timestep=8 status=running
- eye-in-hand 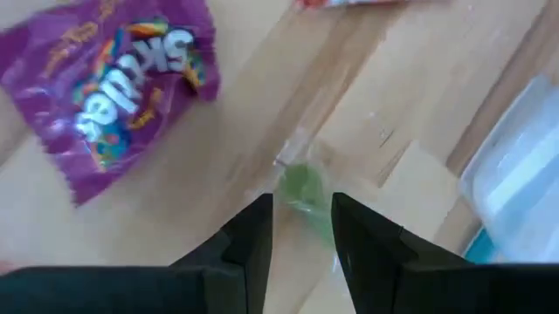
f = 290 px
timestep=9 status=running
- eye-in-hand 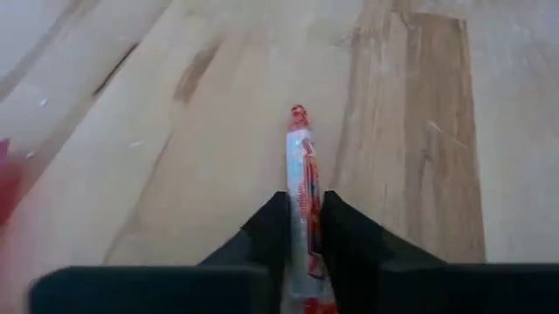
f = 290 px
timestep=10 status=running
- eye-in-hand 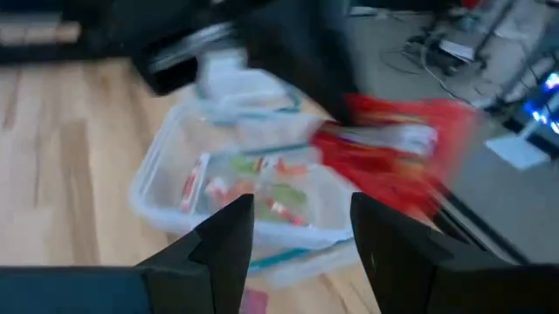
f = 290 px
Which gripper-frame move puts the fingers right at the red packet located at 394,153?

Right: 1.9 inches / up: 0.3 inches / forward: 1.5 inches.

